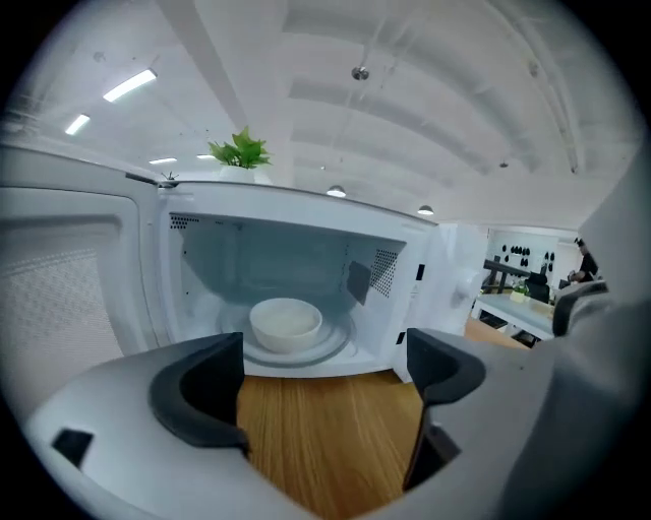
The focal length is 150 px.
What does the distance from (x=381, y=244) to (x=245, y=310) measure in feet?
0.95

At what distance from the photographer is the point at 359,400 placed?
17.2cm

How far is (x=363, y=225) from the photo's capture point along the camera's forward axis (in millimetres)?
161

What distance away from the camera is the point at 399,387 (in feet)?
0.64

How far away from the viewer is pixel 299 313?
23.7cm

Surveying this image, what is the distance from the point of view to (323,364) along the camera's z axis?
194mm

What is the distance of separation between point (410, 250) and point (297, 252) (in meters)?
0.30

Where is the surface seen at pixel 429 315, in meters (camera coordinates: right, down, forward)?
(0.142, 0.076, 0.180)

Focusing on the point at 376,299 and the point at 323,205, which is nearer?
the point at 323,205

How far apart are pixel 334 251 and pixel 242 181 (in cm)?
29.3

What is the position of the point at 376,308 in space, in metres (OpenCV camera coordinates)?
(0.082, 0.078, 0.236)

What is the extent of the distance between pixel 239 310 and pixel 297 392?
0.19m

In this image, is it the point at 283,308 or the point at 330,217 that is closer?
the point at 330,217

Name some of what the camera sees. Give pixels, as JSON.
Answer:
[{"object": "white bowl", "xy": [287, 323]}]

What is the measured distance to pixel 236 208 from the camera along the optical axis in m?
0.14

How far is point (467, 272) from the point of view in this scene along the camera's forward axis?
0.16 meters

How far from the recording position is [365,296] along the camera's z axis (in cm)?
28.1

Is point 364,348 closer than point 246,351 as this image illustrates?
No
